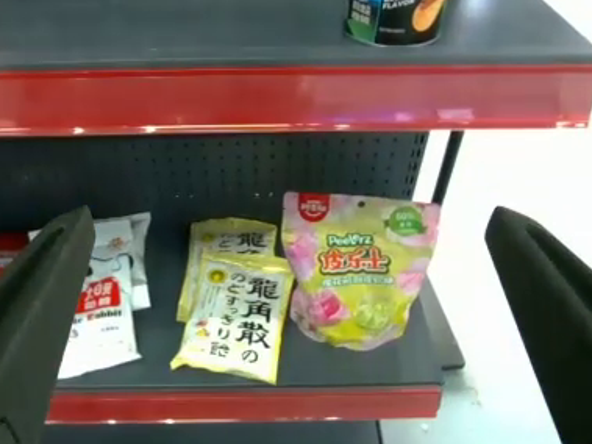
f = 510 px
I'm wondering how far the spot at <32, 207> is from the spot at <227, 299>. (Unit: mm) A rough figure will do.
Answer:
It comes to 357 millimeters.
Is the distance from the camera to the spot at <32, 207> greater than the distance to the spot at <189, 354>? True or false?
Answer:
true
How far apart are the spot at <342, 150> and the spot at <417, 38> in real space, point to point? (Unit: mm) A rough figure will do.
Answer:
~422 millimeters
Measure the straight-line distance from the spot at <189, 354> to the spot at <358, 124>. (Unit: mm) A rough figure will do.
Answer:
It's about 390 millimeters.
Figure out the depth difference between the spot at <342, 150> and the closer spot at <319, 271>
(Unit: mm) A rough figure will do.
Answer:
Close to 159 millimeters.
